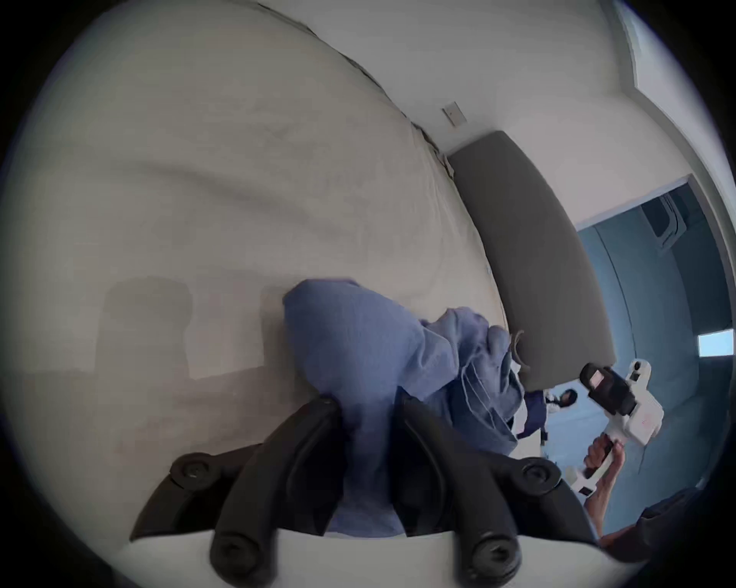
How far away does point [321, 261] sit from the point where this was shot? Maybe 6.0 inches.
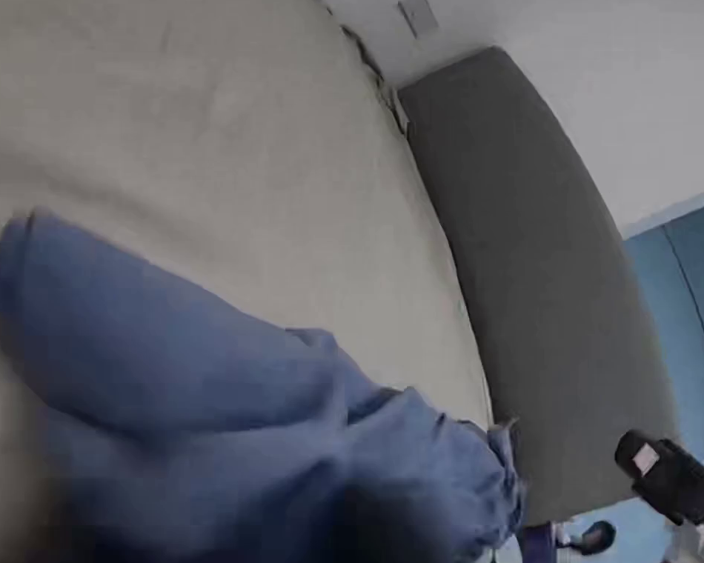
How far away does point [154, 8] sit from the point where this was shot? Maybe 7.9 inches.
